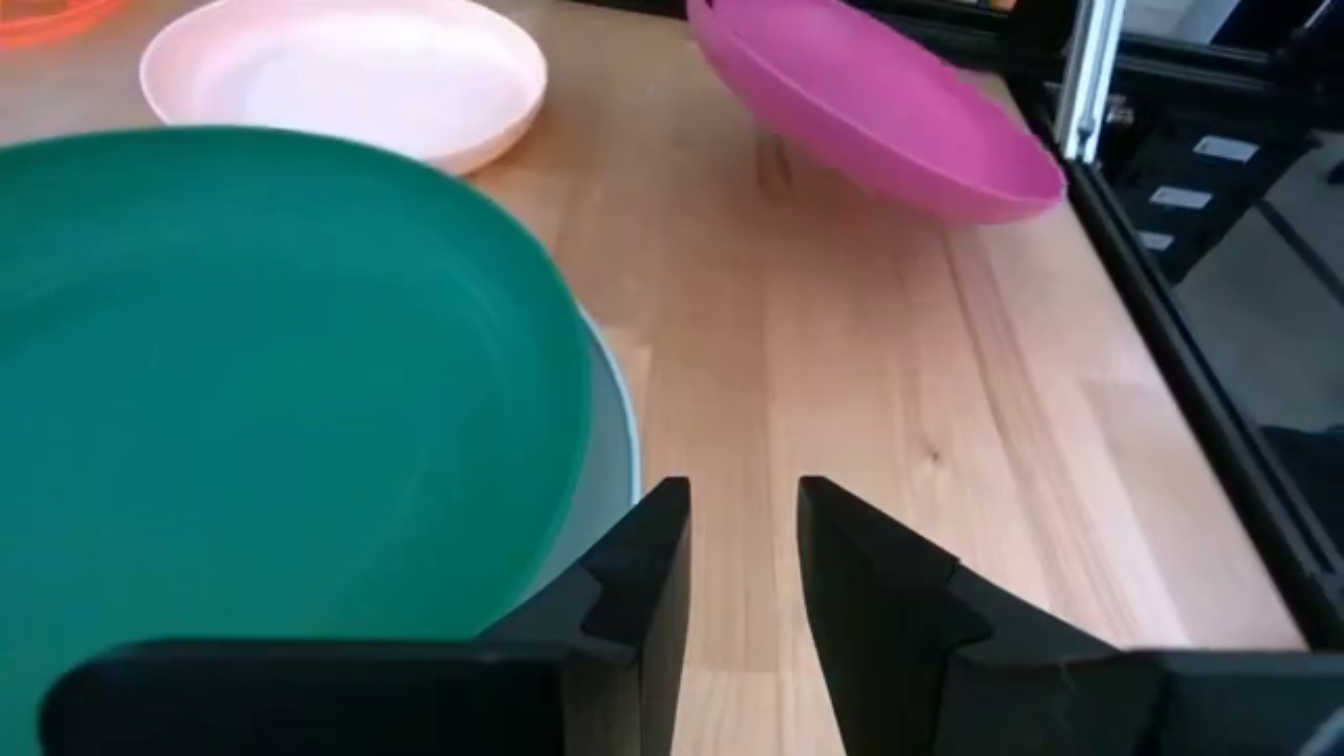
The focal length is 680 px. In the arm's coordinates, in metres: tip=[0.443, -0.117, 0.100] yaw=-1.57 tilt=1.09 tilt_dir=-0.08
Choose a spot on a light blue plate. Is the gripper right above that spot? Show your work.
Light blue plate: pixel (616, 429)
Where the gripper would land: (657, 702)
Gap right in the picture ~ -0.017 m
Gap up in the picture ~ 0.077 m
Picture right, in the arm's axes = (cos(yaw), sin(yaw)) = (cos(-1.57), sin(-1.57)) = (0.001, -1.000)
Picture up, in the arm's axes = (-sin(yaw), cos(yaw)) = (1.000, 0.001)
Move = gap right * picture right + gap up * picture up = -0.017 * (0.001, -1.000) + 0.077 * (1.000, 0.001) = (0.077, 0.017) m
Target = tip + move = (0.443, -0.117) + (0.077, 0.017) = (0.520, -0.100) m
Distance to move = sqrt(0.077**2 + 0.017**2) = 0.079 m
Lined up (within 0.02 m)? 0.079 >= 0.02, so no
